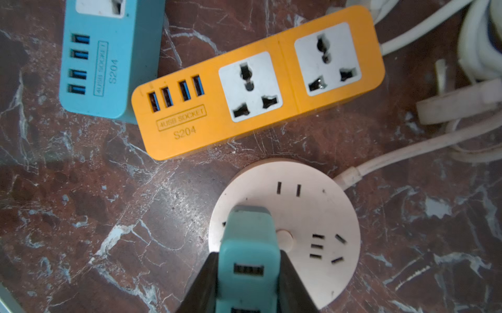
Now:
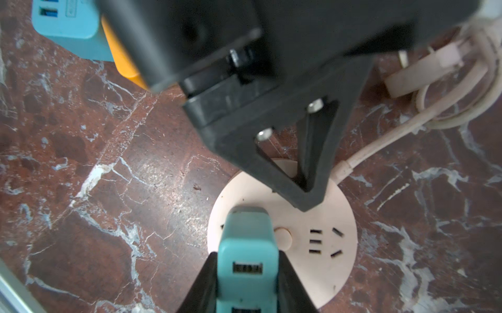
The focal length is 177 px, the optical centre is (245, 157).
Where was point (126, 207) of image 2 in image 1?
[145, 268]
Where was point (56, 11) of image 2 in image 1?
[83, 87]
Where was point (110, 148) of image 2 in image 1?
[131, 210]
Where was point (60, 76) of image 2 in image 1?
[81, 135]
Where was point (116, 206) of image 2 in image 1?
[135, 266]
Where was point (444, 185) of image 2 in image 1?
[465, 270]
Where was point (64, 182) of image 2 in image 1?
[84, 240]
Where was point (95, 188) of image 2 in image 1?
[115, 247]
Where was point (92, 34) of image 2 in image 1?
[121, 113]
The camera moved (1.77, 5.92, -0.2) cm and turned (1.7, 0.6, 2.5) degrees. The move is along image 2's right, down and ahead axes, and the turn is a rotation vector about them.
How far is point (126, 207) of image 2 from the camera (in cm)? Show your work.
Match in image 1: (145, 268)
Lens distortion: small, but non-square pixels can throw off triangulation
Depth by eye ≈ 15.4 cm
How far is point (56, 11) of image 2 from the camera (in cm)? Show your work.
Match in image 1: (83, 87)
Lens distortion: small, but non-square pixels can throw off triangulation
Depth by eye ≈ 12.2 cm
